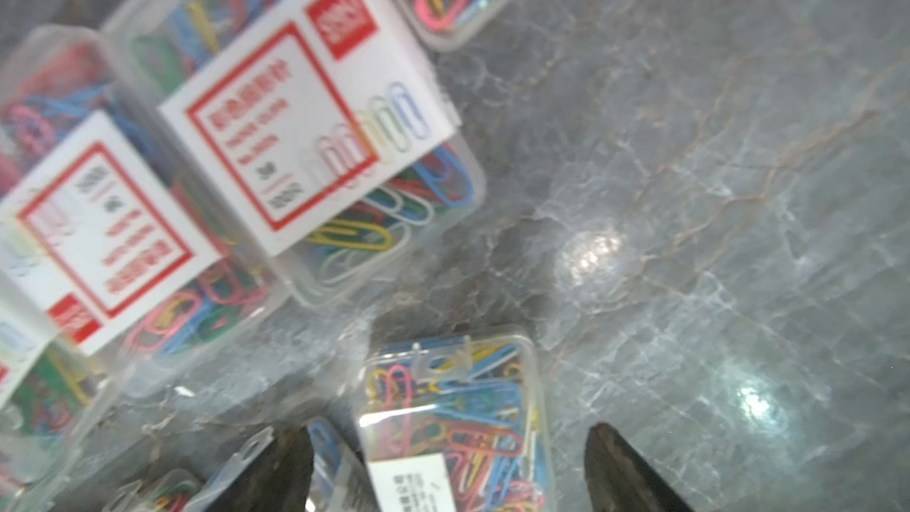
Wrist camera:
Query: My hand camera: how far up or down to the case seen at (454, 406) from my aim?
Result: Offset is 0.003 m up.
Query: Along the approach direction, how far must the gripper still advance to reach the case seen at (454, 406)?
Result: Approximately 0.008 m.
